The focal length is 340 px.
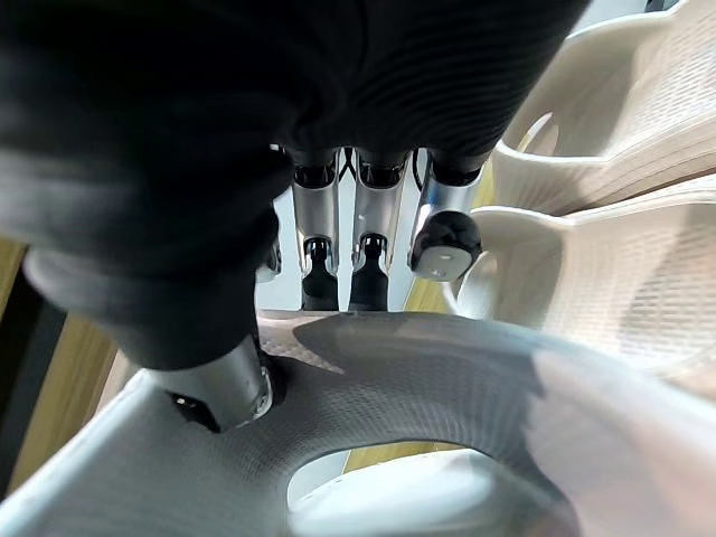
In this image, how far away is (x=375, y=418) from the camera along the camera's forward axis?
0.349ft

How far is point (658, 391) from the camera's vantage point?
76 millimetres

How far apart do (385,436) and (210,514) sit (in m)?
0.05

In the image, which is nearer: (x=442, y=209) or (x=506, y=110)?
(x=506, y=110)

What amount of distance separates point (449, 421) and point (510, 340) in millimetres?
33

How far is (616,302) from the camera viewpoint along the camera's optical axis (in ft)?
0.48

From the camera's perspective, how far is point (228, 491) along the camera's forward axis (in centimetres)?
9.7

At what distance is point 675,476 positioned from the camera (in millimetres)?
70

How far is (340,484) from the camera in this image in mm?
133

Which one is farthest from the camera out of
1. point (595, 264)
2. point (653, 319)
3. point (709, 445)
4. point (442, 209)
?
point (595, 264)

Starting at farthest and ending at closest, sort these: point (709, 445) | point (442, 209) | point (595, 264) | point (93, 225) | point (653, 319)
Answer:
point (595, 264) → point (653, 319) → point (442, 209) → point (709, 445) → point (93, 225)

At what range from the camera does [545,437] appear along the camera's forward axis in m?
0.09

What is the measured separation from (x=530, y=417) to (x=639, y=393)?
0.03 metres

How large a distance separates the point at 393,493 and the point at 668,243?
0.457 feet

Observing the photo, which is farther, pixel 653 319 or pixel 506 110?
pixel 653 319

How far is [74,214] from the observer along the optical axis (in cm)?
4.5

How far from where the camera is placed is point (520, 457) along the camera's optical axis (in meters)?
0.10

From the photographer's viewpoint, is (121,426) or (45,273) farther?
(121,426)

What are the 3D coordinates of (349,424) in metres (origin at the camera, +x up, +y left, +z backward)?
(-0.045, 0.000, -0.107)

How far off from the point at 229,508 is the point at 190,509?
0.01 m

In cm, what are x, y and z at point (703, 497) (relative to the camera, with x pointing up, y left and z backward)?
(-4.4, -7.2, -6.6)

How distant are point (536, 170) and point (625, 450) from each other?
0.17 m

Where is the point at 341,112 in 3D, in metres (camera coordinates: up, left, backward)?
(0.031, 0.001, -0.063)
